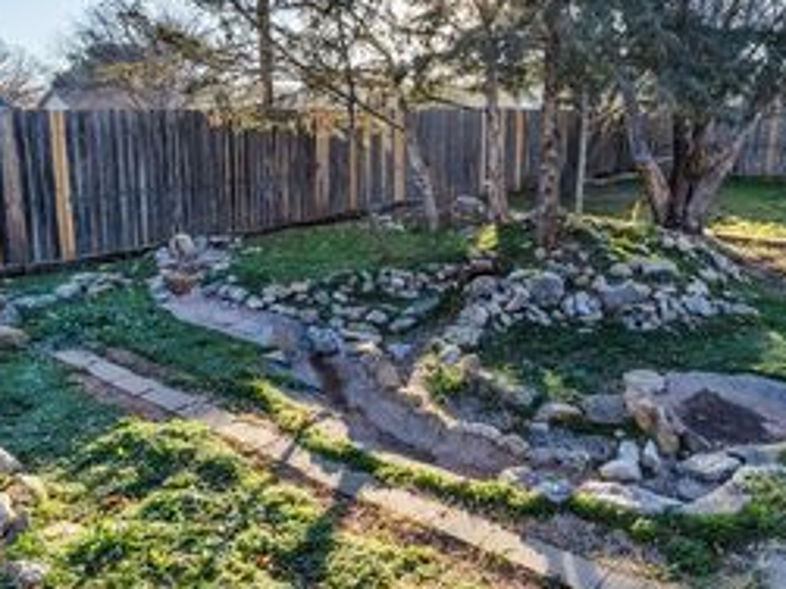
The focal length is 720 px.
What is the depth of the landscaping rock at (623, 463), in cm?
288.5
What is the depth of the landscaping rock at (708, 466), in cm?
292.8
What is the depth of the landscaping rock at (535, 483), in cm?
271.0
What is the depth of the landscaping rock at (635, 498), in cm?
262.1
